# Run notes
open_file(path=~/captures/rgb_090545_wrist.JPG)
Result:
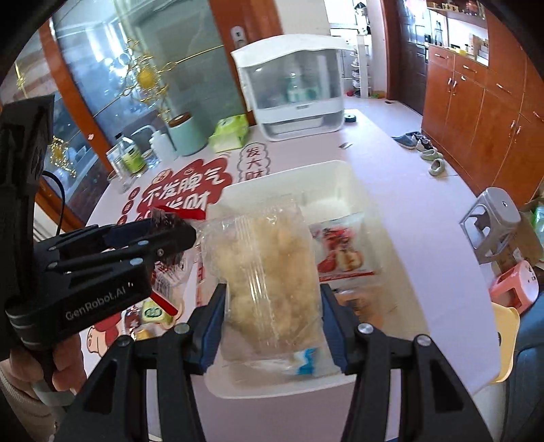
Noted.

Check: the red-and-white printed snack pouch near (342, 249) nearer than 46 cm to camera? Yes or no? yes
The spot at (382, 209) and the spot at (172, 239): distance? 35.0 cm
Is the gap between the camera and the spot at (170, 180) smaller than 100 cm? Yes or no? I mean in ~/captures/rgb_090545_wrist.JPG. yes
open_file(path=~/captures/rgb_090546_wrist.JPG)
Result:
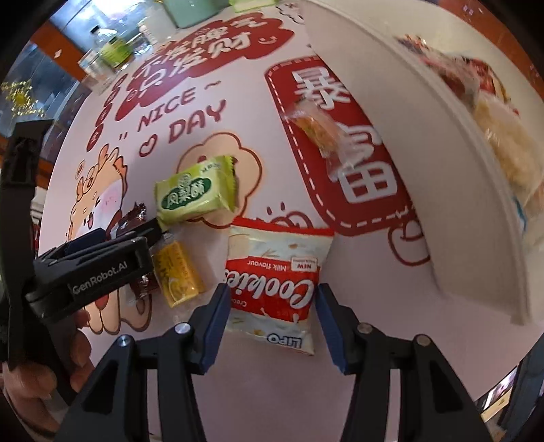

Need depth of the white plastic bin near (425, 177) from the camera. 11.7 cm
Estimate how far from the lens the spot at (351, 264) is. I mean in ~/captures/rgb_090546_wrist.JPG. 12.3 cm
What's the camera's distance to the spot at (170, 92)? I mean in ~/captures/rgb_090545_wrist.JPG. 53.4 cm
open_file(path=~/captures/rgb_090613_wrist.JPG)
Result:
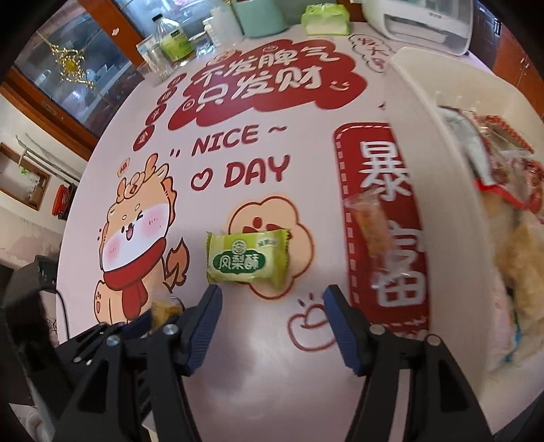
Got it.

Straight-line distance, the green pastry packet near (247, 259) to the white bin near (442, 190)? 14.8 cm
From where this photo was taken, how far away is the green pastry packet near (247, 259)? 15.7 cm
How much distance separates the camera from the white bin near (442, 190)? 9.7 cm
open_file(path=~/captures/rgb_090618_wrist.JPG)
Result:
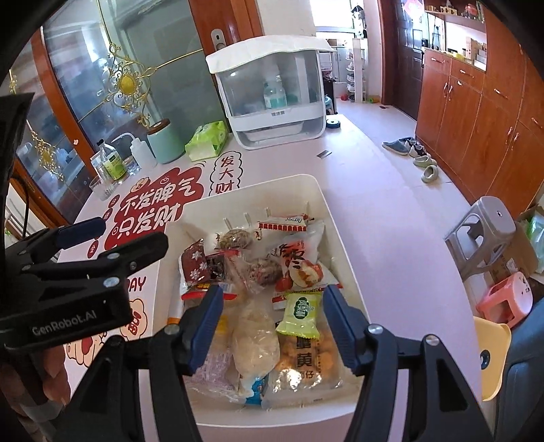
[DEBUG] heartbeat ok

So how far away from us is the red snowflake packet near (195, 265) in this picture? 26.6 cm
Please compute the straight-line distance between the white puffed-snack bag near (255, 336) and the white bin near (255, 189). 20.7 cm
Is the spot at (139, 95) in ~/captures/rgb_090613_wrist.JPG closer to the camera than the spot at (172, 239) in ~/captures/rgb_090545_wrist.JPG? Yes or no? no
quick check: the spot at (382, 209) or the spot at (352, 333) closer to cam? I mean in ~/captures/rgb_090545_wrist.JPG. the spot at (352, 333)
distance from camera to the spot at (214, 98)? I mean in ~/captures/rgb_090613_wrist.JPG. 27.1 cm
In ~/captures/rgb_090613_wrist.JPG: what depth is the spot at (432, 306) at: 11.8 cm
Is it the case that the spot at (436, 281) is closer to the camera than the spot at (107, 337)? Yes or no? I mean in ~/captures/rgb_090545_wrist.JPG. yes
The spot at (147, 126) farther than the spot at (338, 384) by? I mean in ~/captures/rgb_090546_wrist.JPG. 9.1 cm
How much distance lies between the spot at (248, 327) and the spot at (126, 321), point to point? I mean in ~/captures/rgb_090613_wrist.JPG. 16.9 cm
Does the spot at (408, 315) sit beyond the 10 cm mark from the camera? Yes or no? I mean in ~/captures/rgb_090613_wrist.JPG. yes
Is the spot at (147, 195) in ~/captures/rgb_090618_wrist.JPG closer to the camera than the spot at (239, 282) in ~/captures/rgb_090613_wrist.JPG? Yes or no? no
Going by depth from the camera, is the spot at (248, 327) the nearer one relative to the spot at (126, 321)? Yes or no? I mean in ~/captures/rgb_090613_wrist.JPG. yes
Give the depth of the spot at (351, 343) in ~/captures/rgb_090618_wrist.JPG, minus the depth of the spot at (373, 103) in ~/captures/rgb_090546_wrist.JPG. -6.4 cm
